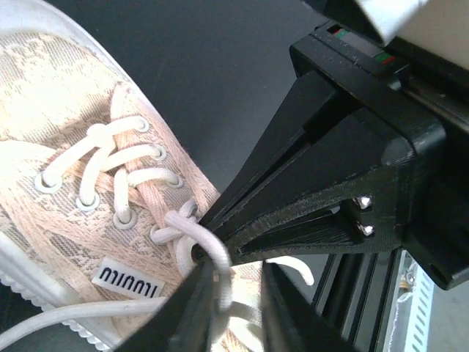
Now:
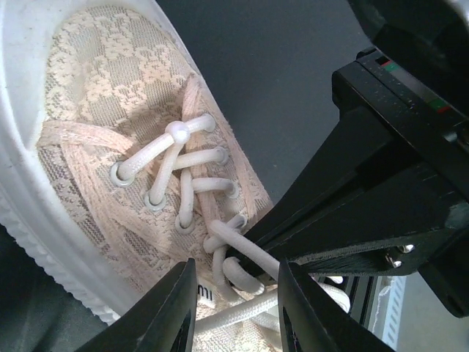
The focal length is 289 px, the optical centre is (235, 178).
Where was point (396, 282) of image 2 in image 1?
[421, 289]
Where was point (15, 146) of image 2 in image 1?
out of view
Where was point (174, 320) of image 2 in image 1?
on the gripper
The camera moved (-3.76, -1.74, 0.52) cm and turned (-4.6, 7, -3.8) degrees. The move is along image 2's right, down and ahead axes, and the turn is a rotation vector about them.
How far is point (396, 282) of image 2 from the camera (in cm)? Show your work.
In image 1: (421, 289)
Lens distortion: small
Without the rotation = (421, 289) rotated by (4.6, -7, 3.8) degrees = (364, 267)
Disparity in x = 364 - 396 = -32 px
Pixels from centre = 364 - 235 = 129 px
Depth = (focal length * move right - pixels from centre * move ahead) / disparity = (289 * (-3.76) - 129 * 0.52) / (-32) = (-1086.64 - 67.08) / (-32) = -1153.72 / (-32) = 36.1 cm
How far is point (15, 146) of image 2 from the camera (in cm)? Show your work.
In image 1: out of view, so can't triangulate
Estimated depth ≈ 8.5 cm
